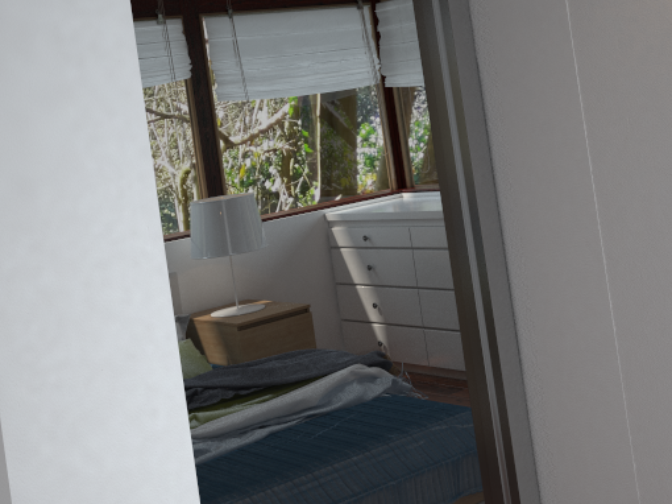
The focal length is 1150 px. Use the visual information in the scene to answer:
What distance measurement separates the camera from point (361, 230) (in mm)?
6450

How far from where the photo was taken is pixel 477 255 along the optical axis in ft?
6.67

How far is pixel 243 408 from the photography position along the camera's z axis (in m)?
4.65

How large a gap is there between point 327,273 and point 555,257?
15.8 feet

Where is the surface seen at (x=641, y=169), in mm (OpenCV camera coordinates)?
(473, -126, 1762)

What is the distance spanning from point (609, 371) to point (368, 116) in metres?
5.27

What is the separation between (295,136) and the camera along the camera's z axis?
266 inches

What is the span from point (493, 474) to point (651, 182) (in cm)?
64

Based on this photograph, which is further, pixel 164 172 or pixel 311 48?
pixel 311 48

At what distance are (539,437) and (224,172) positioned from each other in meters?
4.60

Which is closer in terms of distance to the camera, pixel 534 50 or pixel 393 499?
pixel 534 50

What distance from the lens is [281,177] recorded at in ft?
22.0

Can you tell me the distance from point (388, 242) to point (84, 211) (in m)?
5.34

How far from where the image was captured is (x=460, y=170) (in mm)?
2026

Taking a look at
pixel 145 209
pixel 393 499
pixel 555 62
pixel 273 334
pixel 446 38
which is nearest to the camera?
pixel 145 209

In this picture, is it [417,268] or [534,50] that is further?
[417,268]

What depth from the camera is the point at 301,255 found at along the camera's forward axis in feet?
21.8

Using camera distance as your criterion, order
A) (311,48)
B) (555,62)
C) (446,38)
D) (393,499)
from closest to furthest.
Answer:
(555,62)
(446,38)
(393,499)
(311,48)

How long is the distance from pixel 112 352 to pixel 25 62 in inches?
9.7

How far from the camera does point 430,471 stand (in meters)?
4.05

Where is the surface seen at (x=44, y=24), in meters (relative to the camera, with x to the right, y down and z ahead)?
(-0.24, -0.19, 0.94)

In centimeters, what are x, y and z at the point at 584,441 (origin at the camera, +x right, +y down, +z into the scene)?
(42, 32, 198)

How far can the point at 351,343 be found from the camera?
265 inches
